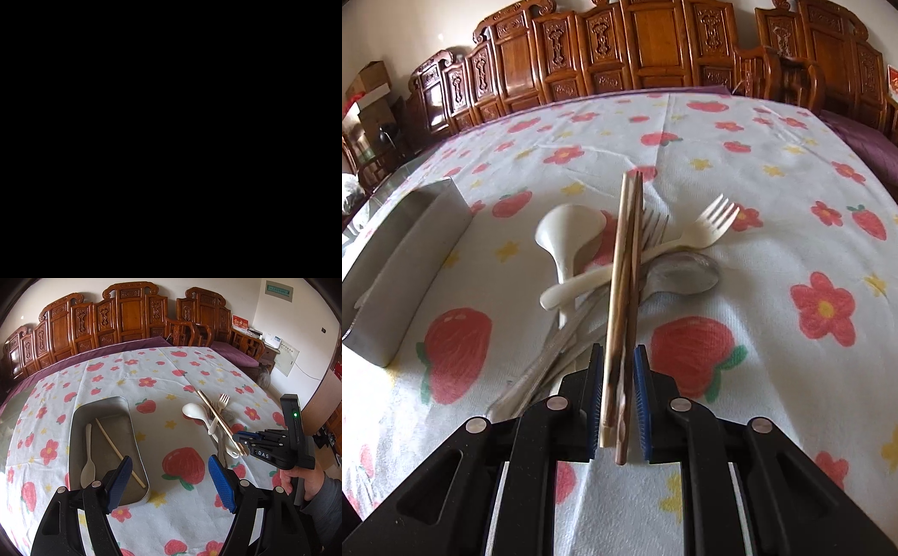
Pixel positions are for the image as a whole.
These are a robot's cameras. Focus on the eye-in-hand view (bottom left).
What's the range from the camera to pixel 141,433? Use a full sentence.
Pixel 141,433 appears at a camera distance of 265 mm.
If you stretched a string from the tray at 102,406 straight to pixel 141,433, how long would it be? Use a full sentence.
Going straight from the tray at 102,406 to pixel 141,433 covers 106 mm.
Judge whether the tray at 102,406 lies more than 370 mm away from the camera.
no
